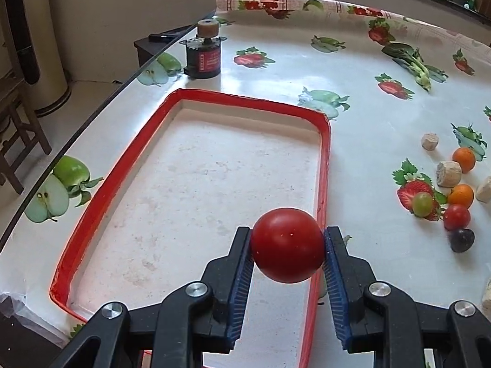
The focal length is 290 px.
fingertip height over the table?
roughly 11.5 centimetres

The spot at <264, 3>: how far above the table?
roughly 6.8 centimetres

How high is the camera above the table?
roughly 23.1 centimetres

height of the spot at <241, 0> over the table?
roughly 7.1 centimetres

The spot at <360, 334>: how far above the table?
roughly 15.6 centimetres

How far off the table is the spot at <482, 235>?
roughly 0.0 centimetres

